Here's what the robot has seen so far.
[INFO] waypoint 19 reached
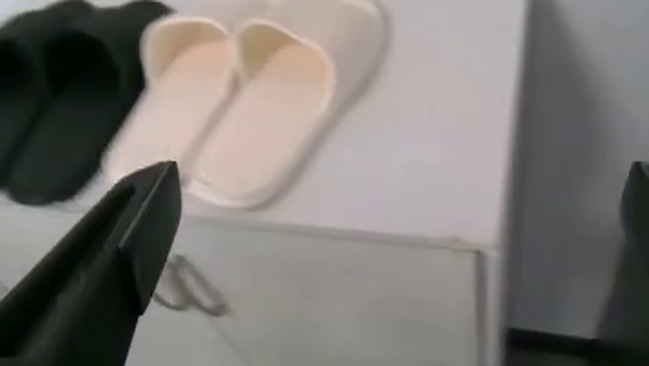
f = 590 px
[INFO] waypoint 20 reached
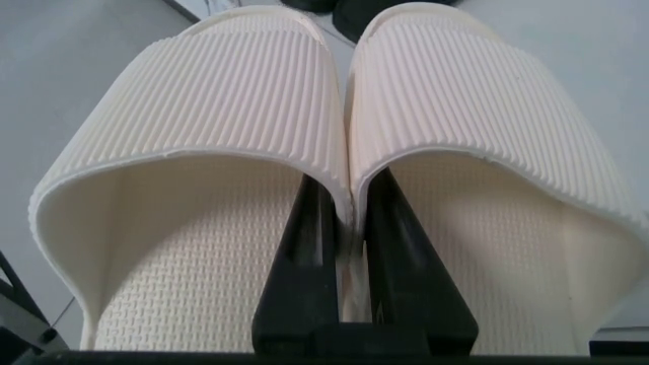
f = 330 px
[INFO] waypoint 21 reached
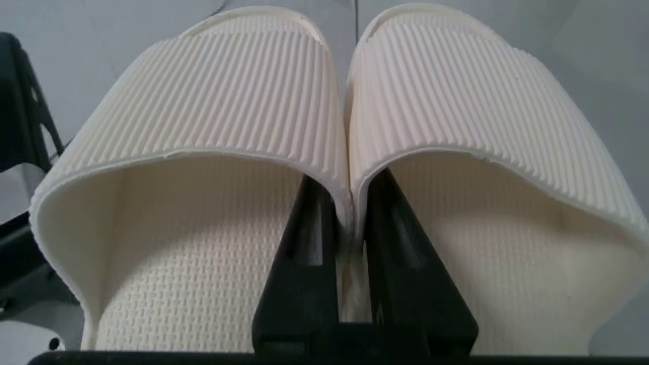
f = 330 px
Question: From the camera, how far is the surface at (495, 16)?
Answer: 300 mm.

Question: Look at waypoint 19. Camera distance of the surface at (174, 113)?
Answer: 452 mm.

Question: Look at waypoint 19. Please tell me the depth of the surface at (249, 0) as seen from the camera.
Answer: 486 mm.

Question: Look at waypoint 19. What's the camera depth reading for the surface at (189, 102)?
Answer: 455 mm.

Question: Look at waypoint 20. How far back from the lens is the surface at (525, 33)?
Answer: 286 mm.

